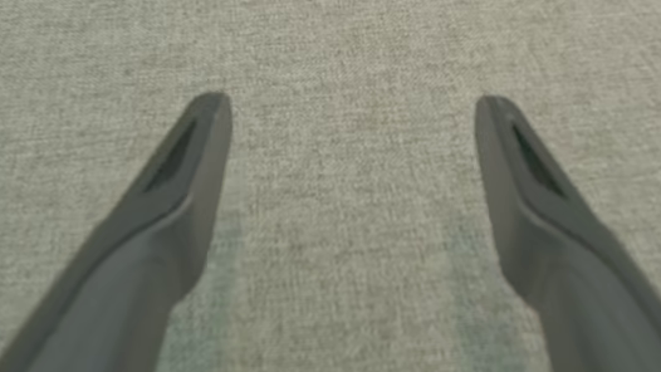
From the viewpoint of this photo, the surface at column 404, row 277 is 0.118 m away.
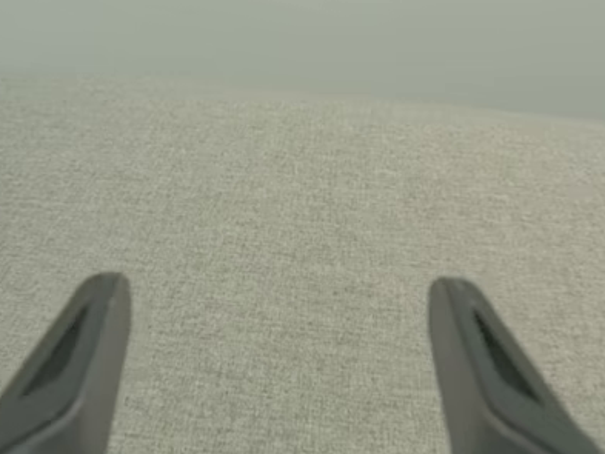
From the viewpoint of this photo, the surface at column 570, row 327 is 0.275 m away.
